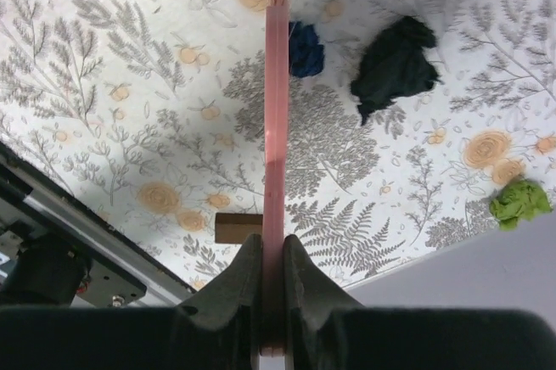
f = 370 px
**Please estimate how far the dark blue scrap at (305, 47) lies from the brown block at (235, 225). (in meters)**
0.178

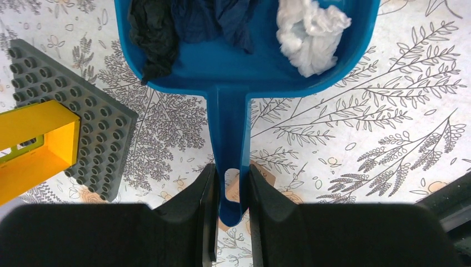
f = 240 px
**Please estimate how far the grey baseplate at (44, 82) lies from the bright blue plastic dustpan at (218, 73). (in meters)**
0.187

